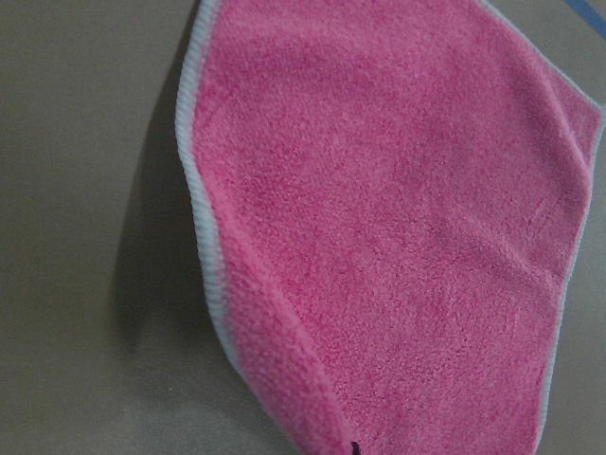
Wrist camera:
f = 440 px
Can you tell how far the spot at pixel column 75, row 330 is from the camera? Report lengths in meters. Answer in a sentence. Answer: The spot at pixel column 75, row 330 has a depth from the camera of 0.141 meters.
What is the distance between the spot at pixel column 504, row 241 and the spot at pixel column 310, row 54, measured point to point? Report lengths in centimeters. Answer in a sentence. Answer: The straight-line distance between the spot at pixel column 504, row 241 and the spot at pixel column 310, row 54 is 13.9 centimeters.
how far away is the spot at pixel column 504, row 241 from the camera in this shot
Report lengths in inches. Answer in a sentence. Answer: The distance between the lens and the spot at pixel column 504, row 241 is 9.0 inches.
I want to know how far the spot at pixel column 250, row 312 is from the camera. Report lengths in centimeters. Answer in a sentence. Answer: The z-distance from the camera to the spot at pixel column 250, row 312 is 14.7 centimeters.
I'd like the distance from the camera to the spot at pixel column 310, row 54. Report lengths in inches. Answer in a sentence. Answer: From where the picture was taken, the spot at pixel column 310, row 54 is about 6.6 inches away.
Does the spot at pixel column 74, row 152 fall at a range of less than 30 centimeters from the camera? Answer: Yes
